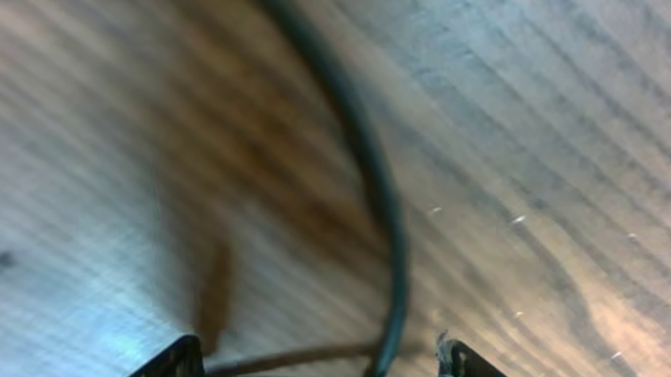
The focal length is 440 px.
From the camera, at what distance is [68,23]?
0.232ft

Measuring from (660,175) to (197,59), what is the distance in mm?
99

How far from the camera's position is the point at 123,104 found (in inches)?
3.01

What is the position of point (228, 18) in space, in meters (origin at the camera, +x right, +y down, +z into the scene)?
(-0.018, -0.029, 0.074)

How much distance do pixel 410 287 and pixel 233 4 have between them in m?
0.068

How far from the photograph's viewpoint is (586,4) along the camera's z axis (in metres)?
0.081

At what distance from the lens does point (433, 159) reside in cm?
8.8

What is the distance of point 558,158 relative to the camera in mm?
92

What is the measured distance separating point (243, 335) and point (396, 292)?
3.6cm

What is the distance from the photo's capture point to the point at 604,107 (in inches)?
3.51

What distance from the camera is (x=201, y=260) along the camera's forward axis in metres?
0.089

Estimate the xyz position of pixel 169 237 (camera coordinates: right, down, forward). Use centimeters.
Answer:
(-3.3, 1.0, 8.6)

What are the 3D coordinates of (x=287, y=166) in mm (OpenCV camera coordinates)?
(-9, -4, 85)

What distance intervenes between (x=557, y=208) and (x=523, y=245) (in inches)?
0.43

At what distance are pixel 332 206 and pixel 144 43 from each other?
0.045 metres

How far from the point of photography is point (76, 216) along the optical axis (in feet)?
0.270

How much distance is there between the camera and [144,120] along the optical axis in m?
0.078

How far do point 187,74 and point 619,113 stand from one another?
8.4 cm
